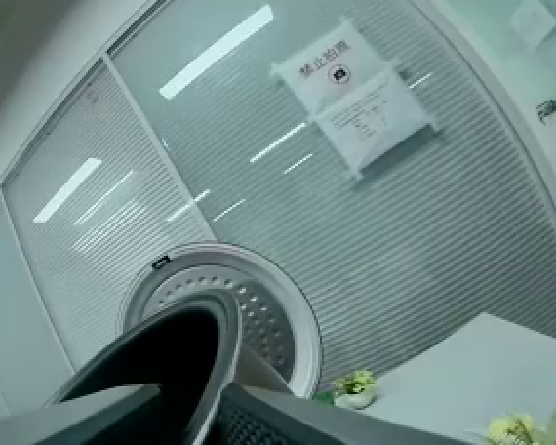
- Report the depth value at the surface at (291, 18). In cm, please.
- Estimated at 99.2 centimetres.
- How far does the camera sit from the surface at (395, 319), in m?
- Approximately 0.956 metres.
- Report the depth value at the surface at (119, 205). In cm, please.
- Approximately 111.3 centimetres.
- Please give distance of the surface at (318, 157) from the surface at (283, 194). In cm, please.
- It comes to 16.8 centimetres.
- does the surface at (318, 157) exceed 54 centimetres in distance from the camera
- yep
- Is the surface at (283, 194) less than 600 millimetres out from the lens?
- nope
